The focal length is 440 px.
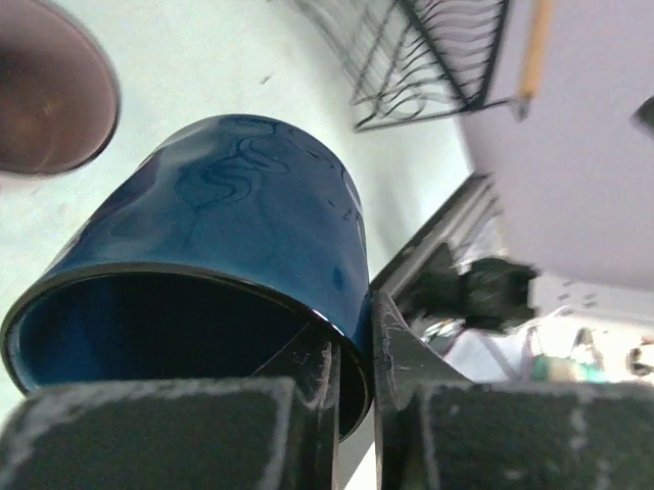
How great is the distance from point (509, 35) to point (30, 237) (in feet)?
2.16

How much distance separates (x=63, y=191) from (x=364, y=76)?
36.0 centimetres

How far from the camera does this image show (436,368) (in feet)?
0.26

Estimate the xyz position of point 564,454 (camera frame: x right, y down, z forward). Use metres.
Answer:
(0.017, 0.015, 0.029)

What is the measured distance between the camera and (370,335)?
0.10m

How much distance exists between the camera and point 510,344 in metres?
0.81

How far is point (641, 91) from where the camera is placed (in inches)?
22.55

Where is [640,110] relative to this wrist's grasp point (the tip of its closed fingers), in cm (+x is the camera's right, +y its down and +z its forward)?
(14.0, -8.4, 5.1)

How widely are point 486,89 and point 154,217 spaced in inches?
16.83

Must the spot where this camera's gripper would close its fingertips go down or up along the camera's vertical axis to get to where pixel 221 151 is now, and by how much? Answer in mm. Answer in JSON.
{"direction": "up", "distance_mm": 43}

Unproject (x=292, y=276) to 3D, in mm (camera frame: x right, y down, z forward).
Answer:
(-7, 6, 92)

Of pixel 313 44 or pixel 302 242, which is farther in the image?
pixel 313 44

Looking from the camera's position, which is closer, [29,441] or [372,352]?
[29,441]

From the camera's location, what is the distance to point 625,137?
613 mm

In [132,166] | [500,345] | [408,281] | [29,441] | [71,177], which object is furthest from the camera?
[500,345]

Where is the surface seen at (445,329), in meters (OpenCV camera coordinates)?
(0.174, 0.124, 0.630)

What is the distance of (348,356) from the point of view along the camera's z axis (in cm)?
8.7

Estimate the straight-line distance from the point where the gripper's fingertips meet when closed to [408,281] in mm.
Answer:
429

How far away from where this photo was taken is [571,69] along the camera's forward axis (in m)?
0.61

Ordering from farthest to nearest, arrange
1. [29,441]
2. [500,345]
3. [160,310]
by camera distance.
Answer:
1. [500,345]
2. [160,310]
3. [29,441]

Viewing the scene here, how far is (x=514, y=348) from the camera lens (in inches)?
32.24

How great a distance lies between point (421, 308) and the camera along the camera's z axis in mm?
569

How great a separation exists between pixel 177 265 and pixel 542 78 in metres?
0.71

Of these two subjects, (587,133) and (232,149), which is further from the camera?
(587,133)

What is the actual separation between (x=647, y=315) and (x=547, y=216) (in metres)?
0.33

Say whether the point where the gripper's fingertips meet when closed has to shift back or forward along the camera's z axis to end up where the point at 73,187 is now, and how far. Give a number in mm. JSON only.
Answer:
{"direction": "forward", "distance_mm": 159}

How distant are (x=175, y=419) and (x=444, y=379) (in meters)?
0.05
